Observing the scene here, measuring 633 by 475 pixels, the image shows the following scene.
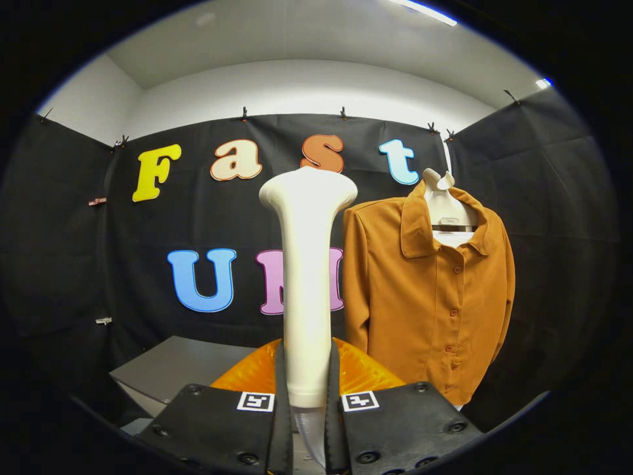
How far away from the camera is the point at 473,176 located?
0.881 meters

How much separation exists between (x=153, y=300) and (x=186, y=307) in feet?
0.598

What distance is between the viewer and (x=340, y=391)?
69mm

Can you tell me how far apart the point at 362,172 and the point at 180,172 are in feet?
2.749

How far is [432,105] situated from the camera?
1098mm

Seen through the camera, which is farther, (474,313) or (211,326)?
(211,326)

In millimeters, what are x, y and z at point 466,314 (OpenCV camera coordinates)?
(312, 176, 339)

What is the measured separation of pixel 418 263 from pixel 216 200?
0.808m

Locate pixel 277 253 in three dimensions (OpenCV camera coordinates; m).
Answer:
(-0.160, 0.072, 0.871)

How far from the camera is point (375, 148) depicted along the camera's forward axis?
0.963 metres

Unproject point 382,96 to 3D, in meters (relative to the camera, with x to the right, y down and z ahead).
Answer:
(0.431, -1.041, 1.052)

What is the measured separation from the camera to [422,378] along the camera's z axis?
31.8cm

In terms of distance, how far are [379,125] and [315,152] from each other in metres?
0.438

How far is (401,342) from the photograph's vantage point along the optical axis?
13.27 inches

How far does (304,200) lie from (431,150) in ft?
4.102

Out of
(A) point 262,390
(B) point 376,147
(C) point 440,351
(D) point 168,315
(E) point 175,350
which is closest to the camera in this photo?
(A) point 262,390

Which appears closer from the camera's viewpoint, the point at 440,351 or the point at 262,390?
the point at 262,390

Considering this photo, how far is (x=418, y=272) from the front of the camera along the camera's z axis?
0.356m

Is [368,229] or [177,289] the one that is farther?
[177,289]

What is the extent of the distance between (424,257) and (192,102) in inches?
56.14

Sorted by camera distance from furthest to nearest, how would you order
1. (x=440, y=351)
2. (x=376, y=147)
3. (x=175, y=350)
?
(x=376, y=147) > (x=175, y=350) > (x=440, y=351)

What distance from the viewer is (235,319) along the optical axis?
31.90 inches

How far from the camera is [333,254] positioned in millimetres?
899
